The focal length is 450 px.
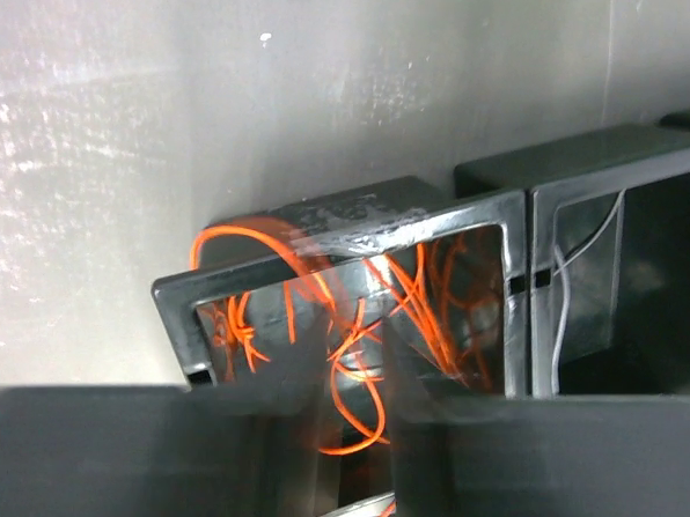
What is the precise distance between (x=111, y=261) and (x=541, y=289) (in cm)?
17.8

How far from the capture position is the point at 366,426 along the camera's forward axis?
264 mm

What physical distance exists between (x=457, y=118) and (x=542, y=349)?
0.11 m

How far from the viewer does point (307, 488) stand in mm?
83

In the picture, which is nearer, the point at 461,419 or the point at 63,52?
the point at 461,419

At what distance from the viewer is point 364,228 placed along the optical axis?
0.459ft

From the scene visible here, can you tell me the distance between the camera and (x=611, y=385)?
0.882 feet

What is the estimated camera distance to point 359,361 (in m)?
0.25

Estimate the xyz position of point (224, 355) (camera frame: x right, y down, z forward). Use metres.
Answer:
(-0.041, 0.033, 0.153)

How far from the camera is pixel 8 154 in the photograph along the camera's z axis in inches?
6.89

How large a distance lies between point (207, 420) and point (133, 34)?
0.582 feet

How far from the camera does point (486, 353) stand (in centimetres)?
18.7

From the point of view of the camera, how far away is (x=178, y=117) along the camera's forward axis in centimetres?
18.4

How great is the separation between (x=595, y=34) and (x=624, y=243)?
0.12 m

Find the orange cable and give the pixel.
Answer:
[353, 421]

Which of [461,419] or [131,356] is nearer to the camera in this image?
[461,419]

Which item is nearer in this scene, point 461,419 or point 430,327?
point 461,419

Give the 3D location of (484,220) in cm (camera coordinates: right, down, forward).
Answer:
(4.5, -1.2, 14.6)
